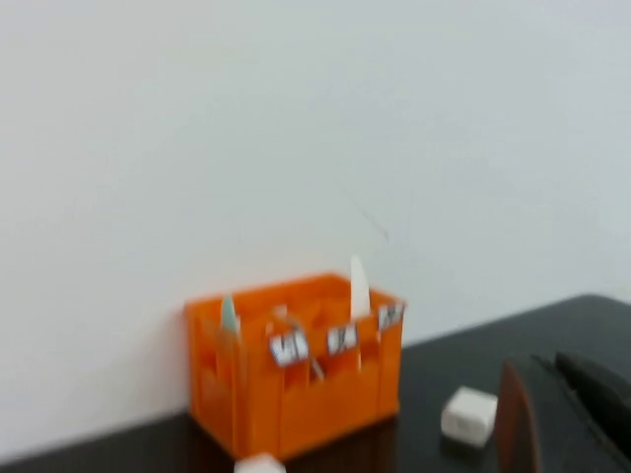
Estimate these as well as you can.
**Measure the width of the holder at x=295, y=403 from the image.**
About 218 millimetres

**Roughly how far is the knife at x=359, y=287 from the holder at x=295, y=403 in the actual scene?**
About 140 millimetres

